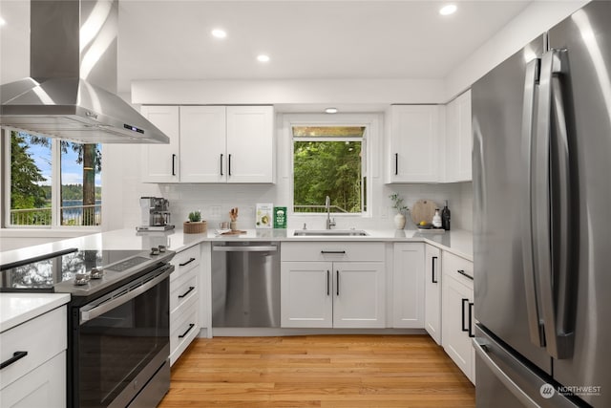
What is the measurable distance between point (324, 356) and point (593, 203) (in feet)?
7.44

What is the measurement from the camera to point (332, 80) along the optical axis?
3350 mm

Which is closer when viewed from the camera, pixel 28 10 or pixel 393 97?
pixel 28 10

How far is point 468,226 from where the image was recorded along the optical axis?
11.3 ft

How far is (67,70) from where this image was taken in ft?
5.98

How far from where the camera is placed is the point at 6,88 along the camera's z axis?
1611 millimetres

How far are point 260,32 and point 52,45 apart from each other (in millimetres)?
1264

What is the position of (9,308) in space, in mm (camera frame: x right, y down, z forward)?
(-971, 341, 1096)

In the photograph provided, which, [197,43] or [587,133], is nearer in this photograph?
[587,133]

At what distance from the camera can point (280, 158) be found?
3.79 m

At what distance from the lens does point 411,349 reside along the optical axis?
2.82 m

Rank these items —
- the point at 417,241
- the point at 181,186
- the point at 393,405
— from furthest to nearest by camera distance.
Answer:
the point at 181,186 → the point at 417,241 → the point at 393,405

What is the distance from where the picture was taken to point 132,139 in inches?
90.8

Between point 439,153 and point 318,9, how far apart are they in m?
1.94

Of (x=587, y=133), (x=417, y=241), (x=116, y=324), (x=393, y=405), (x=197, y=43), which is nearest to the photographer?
(x=587, y=133)

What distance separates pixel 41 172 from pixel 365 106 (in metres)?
3.91

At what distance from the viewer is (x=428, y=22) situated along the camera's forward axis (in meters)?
2.28

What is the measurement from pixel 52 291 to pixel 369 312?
2438 mm

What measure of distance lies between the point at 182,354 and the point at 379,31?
291 cm

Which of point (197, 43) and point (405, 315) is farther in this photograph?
point (405, 315)

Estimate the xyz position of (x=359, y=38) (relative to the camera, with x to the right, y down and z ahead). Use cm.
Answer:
(40, -123, 250)

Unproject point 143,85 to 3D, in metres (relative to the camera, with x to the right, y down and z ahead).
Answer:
(-1.62, -1.19, 3.36)

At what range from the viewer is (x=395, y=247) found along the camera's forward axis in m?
3.06
